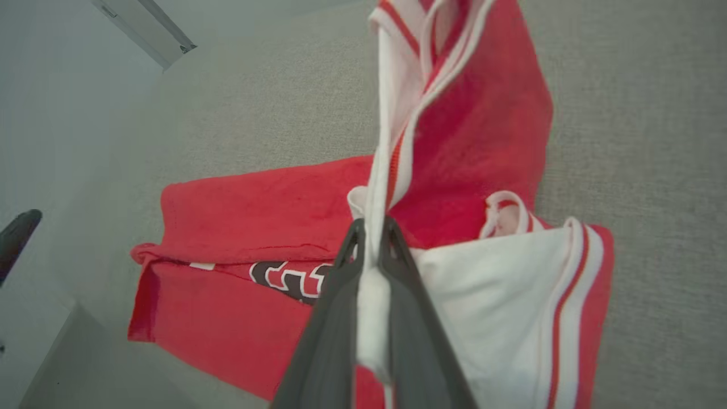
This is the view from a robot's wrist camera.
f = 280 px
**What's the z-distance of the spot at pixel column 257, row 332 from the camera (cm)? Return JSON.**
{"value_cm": 18.9}

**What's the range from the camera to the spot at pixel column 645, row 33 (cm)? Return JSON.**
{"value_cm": 18.2}

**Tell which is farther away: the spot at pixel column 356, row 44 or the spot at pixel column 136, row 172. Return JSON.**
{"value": "spot at pixel column 136, row 172"}

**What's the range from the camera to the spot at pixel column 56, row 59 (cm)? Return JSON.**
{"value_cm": 70.0}

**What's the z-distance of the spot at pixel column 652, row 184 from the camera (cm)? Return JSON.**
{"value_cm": 14.2}

